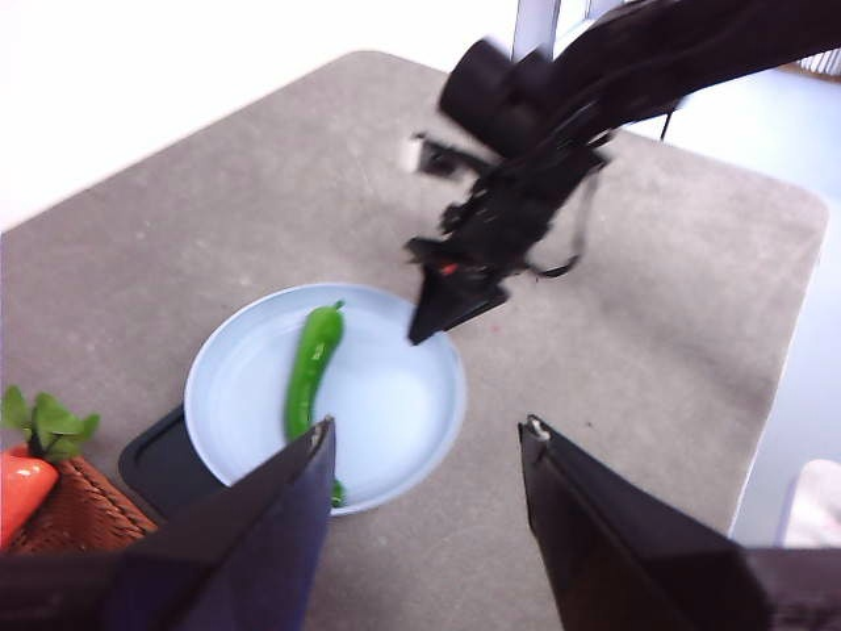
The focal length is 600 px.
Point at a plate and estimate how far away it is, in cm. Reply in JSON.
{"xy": [392, 393], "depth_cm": 52.7}
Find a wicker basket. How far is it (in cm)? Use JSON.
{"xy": [83, 515], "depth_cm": 41.1}
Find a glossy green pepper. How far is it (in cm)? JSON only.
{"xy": [322, 331], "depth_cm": 53.2}
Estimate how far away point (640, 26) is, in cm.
34.5
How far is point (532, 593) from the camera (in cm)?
42.2
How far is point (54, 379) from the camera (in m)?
0.539
